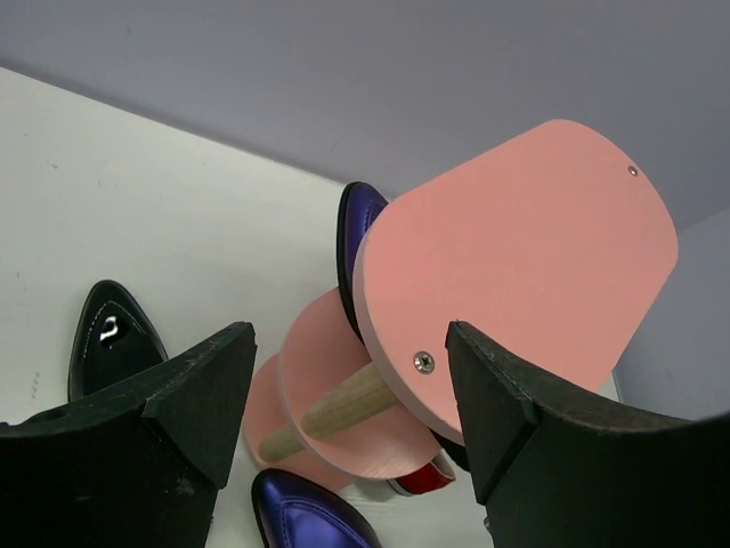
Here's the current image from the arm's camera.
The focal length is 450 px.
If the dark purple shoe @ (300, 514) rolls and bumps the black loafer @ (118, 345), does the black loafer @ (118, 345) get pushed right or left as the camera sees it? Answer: Left
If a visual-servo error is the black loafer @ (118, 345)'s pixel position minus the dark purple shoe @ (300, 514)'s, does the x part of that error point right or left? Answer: Left
